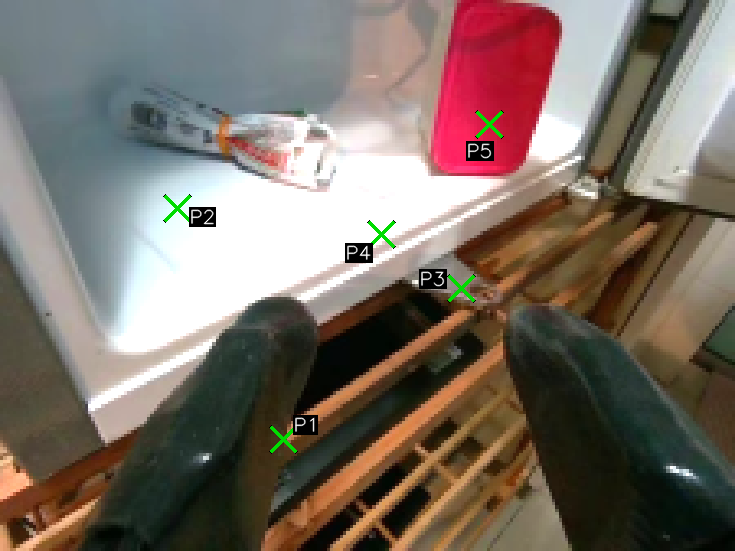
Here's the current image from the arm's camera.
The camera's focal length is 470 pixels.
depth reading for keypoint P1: 3 in
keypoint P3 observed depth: 10 in
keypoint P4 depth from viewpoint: 9 in
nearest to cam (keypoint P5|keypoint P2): keypoint P2
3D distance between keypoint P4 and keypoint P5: 4 in
